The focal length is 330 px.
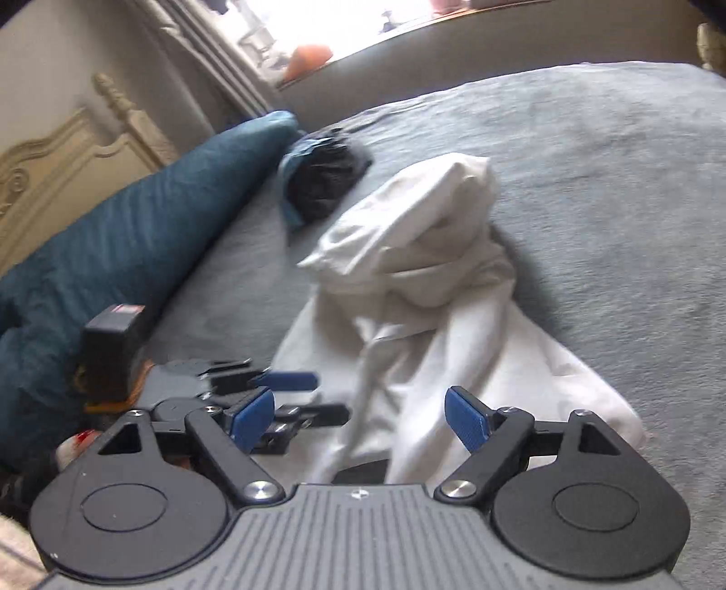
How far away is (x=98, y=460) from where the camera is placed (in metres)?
0.054

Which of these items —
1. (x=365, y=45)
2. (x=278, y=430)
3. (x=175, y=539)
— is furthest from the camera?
(x=365, y=45)

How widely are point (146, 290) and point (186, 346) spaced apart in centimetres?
20.1

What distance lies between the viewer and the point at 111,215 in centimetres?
69.6

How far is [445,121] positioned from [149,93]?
1.484 meters

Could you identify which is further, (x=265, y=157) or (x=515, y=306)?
(x=265, y=157)

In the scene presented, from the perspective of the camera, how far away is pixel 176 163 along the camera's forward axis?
2.702 feet

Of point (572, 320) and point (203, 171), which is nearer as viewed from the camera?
point (572, 320)

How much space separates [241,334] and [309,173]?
12.59 inches

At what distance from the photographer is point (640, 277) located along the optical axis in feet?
0.793

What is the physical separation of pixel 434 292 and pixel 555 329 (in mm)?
121

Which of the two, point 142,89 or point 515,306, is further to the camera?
point 142,89

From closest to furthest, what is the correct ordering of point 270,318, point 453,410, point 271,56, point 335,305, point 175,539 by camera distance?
point 175,539, point 453,410, point 335,305, point 270,318, point 271,56

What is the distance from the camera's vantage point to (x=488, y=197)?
299 mm

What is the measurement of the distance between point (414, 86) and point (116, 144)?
4.465 ft

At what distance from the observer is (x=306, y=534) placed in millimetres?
46

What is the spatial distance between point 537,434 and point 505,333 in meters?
0.214

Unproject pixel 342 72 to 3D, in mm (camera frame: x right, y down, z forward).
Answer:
(-84, -1148, 1340)

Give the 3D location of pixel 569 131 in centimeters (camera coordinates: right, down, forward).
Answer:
(34.0, -29.0, 41.5)

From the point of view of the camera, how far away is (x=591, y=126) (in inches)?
15.61

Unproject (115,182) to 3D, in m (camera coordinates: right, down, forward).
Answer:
(-1.009, -0.528, 1.051)

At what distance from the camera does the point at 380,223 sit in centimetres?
33.5

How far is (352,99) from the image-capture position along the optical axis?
4.715ft
